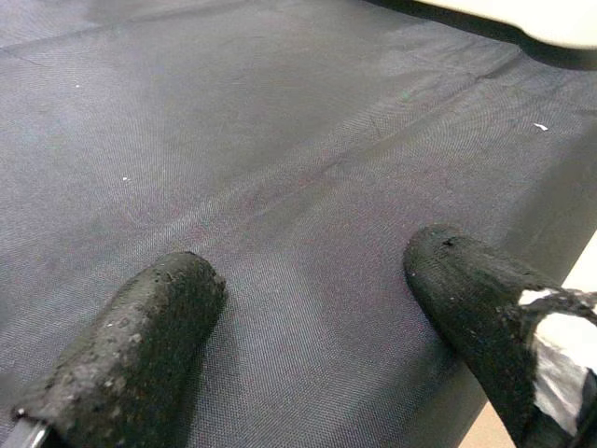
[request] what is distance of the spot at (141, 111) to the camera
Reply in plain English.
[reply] In this image, the depth of the spot at (141, 111) is roughly 16.7 centimetres.
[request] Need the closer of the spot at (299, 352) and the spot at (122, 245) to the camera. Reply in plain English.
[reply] When the spot at (299, 352) and the spot at (122, 245) are compared by distance to the camera, the closer is the spot at (299, 352).
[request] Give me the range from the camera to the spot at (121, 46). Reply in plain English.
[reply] In this image, the depth of the spot at (121, 46) is roughly 21.1 centimetres.
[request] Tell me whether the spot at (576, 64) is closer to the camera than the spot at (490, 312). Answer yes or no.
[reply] no
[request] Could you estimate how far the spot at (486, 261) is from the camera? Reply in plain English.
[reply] Looking through the camera, the spot at (486, 261) is about 7.3 centimetres away.
